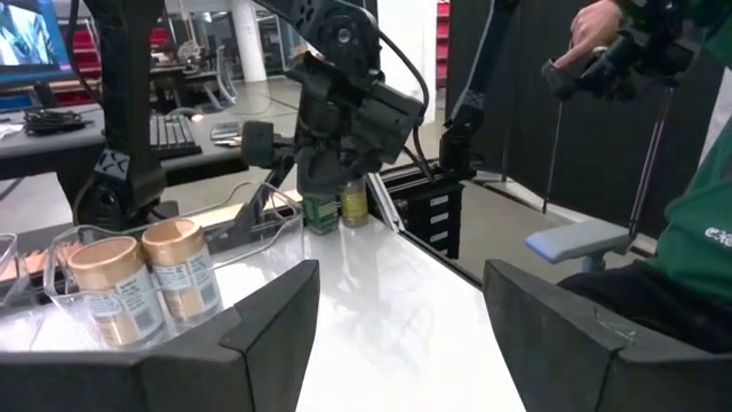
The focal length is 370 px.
Operator: Say the depth of pixel (33, 260). Use metres.
Robot: 0.548m
Operator: Tell me if pixel (351, 365) is farther away than pixel (535, 226). True or false?
Robot: false
Operator: So which is further, pixel (319, 317) or pixel (372, 45)?
Robot: pixel (319, 317)
Operator: What distance separates pixel (683, 123) from the camera in metres?
Robot: 1.761m
Operator: Give me the depth of pixel (684, 383). Use metres.
Robot: 0.046m
Operator: how far away is pixel (33, 260) from pixel (683, 123)
Use metres.
Robot: 2.400m
